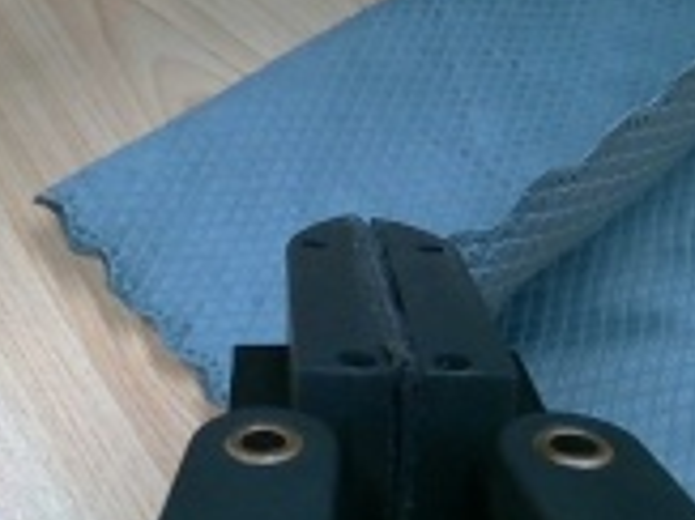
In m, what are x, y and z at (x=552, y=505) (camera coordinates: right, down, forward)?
(0.015, 0.018, 0.068)

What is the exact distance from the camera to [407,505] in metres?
0.081

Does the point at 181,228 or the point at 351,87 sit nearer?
the point at 181,228

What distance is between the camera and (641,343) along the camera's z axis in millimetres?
156

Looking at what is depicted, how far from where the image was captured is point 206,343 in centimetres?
15.7

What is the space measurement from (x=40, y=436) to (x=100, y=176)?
0.056 metres

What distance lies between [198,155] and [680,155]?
0.296ft

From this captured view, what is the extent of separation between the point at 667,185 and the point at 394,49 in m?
0.064

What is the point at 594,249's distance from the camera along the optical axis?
16.8 centimetres

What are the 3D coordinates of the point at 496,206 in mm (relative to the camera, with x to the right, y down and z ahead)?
(27, -10, 175)

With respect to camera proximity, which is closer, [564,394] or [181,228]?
[564,394]

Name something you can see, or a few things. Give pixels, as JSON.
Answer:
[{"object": "cloth", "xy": [667, 121]}]

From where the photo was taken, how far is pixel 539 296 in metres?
0.163

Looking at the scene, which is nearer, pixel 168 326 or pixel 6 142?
pixel 168 326

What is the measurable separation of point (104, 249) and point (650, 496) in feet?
0.401

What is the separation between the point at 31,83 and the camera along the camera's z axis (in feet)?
0.651

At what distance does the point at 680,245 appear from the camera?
169 mm

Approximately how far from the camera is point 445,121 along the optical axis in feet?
0.621
